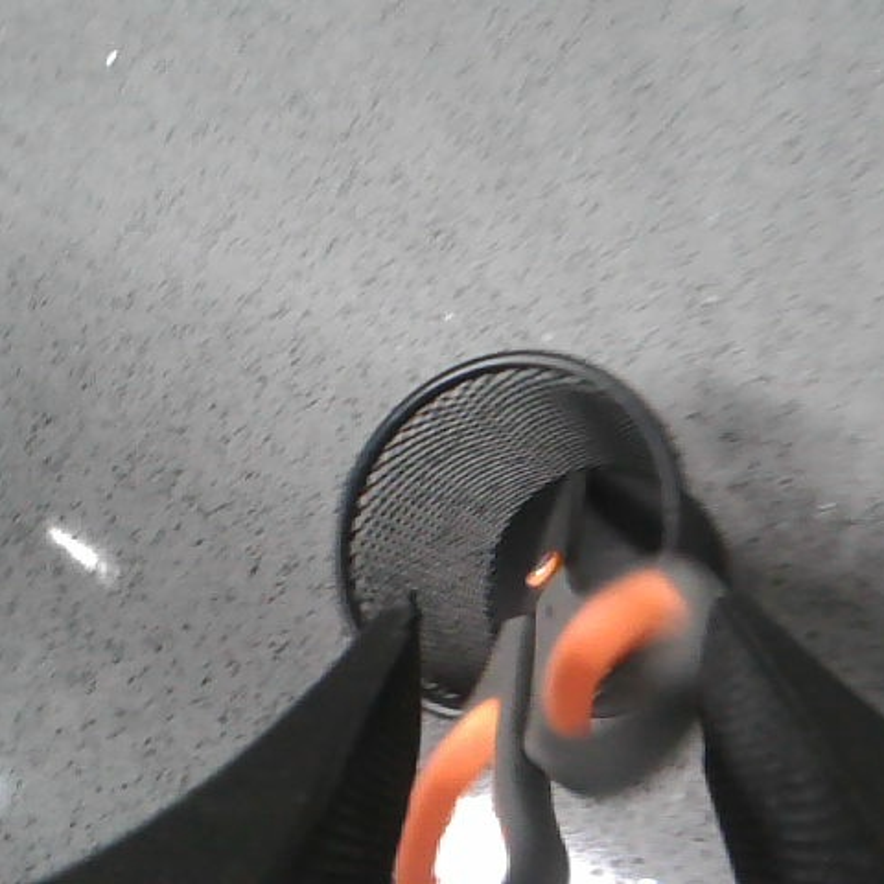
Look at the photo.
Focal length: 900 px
- TCP correction for the scissors (cm): right by 0, down by 3
- the scissors distance from lens (cm): 16
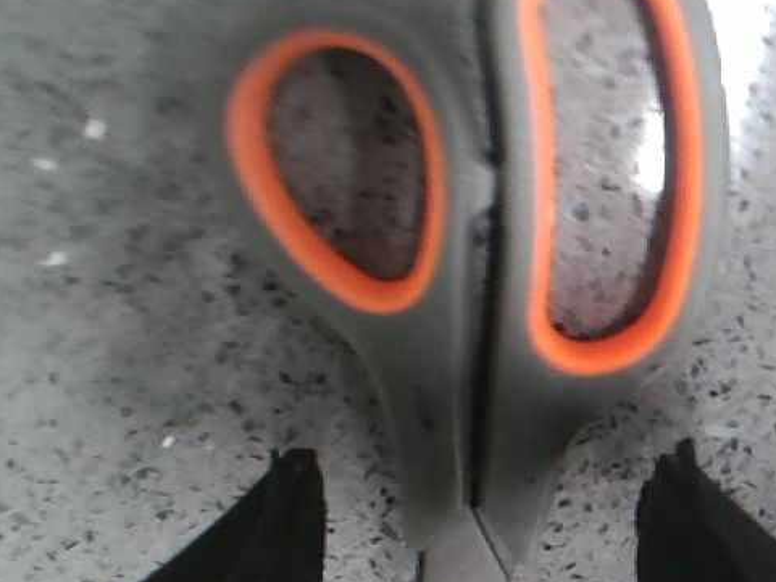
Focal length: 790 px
- TCP correction for the scissors (cm): right by 0, up by 1
- the scissors distance from lens (cm): 13
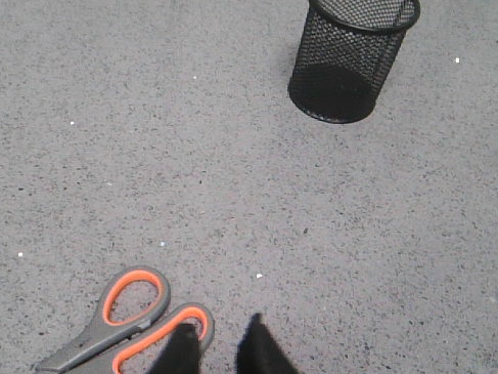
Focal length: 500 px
- TCP correction for the scissors (cm): left by 8, down by 11
- the scissors distance from lens (cm): 30
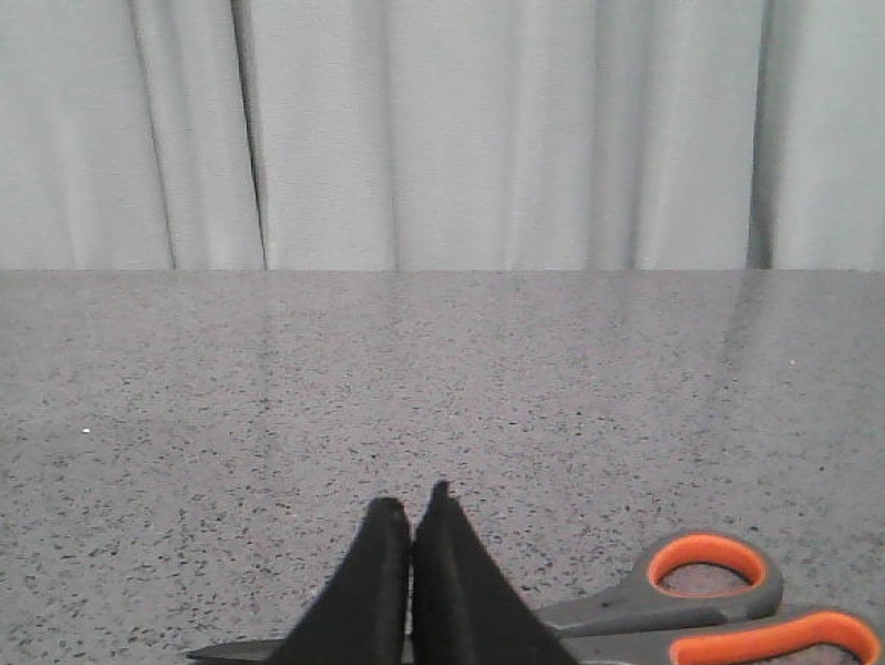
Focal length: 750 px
- TCP correction for the scissors (cm): right by 7, down by 9
- the scissors distance from lens (cm): 22
